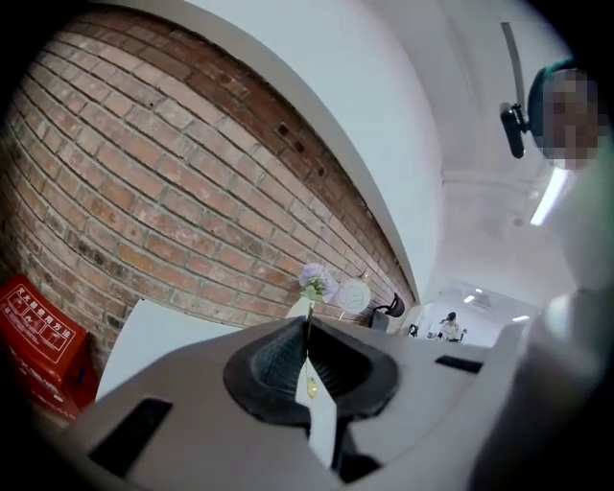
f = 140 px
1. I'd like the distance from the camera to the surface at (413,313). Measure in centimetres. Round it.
222 cm
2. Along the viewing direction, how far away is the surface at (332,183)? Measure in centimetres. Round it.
54 cm
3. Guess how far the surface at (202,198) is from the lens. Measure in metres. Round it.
0.31 m
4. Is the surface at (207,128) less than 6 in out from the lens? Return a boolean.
false
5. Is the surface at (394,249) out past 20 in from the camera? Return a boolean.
true
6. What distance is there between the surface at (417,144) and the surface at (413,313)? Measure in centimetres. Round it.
278 cm
